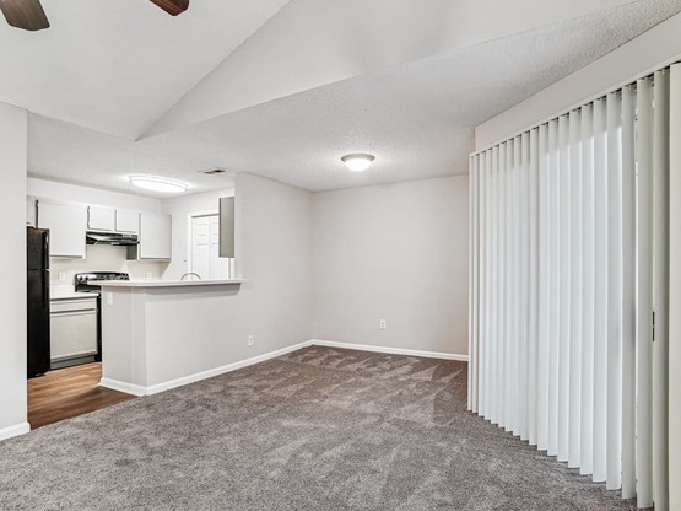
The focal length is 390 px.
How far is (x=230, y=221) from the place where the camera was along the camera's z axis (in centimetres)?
487

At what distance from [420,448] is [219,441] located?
1.33 m

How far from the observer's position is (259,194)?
4.92 meters

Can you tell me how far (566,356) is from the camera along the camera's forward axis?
230 centimetres

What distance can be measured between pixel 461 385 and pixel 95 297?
460cm

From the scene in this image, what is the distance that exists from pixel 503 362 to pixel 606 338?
0.87 m

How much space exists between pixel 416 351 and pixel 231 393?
8.14ft

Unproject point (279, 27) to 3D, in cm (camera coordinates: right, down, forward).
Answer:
(-41, -151, 259)

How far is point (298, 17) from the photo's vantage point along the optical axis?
2505 millimetres

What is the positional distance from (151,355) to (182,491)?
192 cm

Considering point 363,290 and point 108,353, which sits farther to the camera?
point 363,290

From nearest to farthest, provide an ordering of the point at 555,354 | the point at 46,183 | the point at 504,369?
the point at 555,354 < the point at 504,369 < the point at 46,183

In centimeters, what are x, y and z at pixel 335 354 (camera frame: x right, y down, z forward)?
(-6, 131, 518)

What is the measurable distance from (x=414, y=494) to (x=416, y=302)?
320 centimetres

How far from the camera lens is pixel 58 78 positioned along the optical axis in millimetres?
2643

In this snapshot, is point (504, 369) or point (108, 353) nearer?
point (504, 369)

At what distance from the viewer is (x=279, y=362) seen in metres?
4.77

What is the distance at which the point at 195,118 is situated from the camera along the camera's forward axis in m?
3.02

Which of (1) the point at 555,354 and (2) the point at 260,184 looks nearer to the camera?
(1) the point at 555,354

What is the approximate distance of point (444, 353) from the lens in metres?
4.89

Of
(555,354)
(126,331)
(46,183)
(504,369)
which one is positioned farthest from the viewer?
(46,183)

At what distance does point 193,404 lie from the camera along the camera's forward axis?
10.9ft

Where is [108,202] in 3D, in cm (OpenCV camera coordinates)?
(-333, -77, 563)
